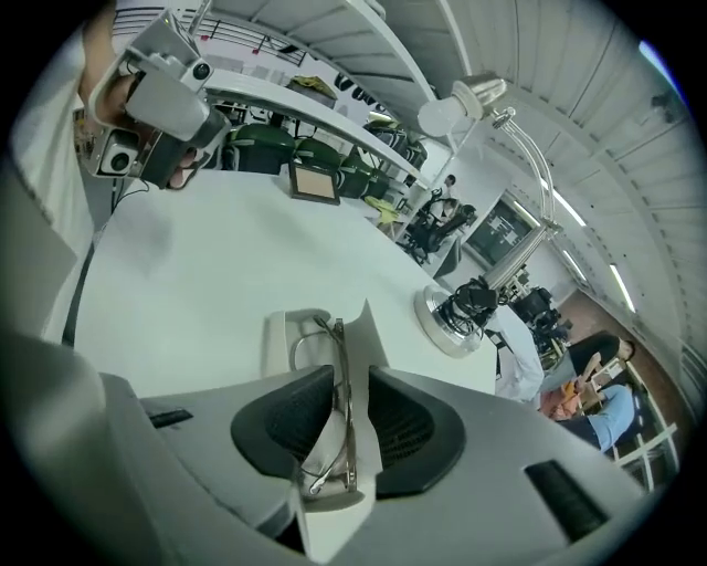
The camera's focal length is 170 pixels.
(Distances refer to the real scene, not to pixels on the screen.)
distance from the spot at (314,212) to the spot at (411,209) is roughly 163 cm
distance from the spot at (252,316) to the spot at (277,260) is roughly 10 cm
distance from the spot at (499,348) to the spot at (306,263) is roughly 188 cm
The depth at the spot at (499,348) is 123 cm.
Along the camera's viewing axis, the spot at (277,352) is 13 cm out.
